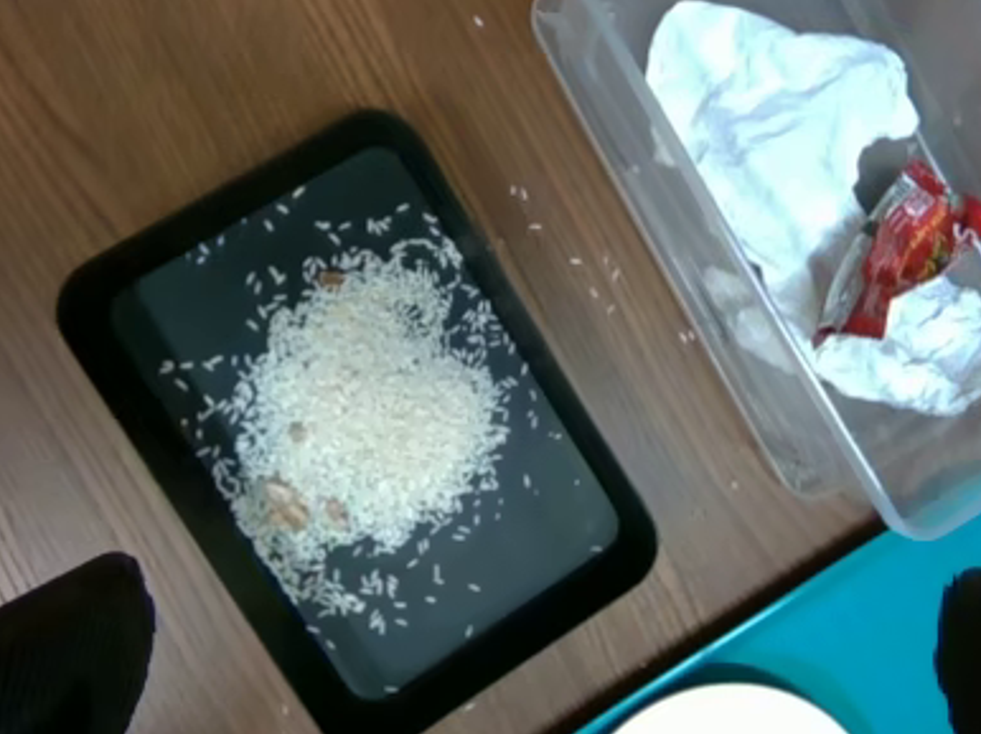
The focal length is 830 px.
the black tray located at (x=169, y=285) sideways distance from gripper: Left by 19 centimeters.
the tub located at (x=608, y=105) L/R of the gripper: Right.
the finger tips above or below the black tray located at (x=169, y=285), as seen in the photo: Below.
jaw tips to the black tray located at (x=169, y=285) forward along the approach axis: 30 centimeters.
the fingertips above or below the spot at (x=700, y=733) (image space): Above.
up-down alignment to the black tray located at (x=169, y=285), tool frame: Down by 10 centimeters.
